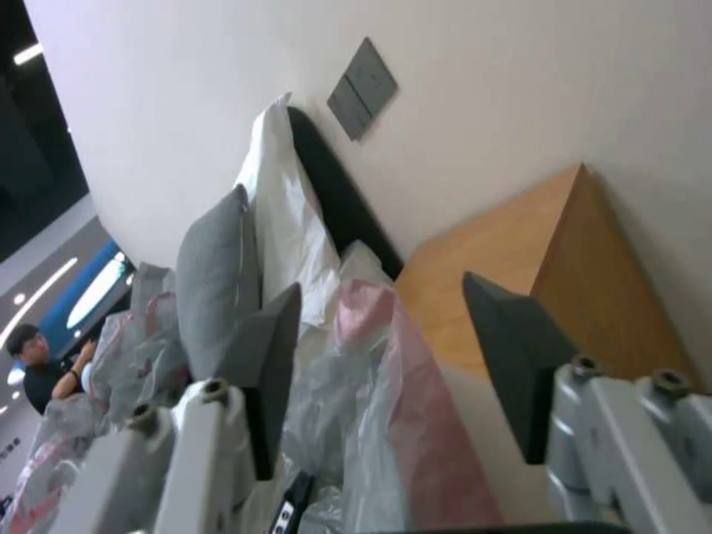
What distance is pixel (x=143, y=142) from the camera at?
[A] 117.8 centimeters [B] 169.6 centimeters
[B] 169.6 centimeters
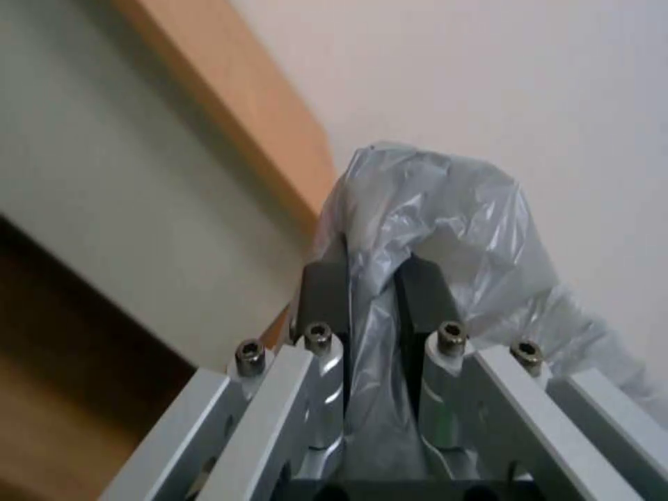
What distance is pixel (x=165, y=170) from the camera at?
[A] 6.7 centimeters [B] 3.6 centimeters [C] 22.9 centimeters [D] 12.4 centimeters
[C] 22.9 centimeters
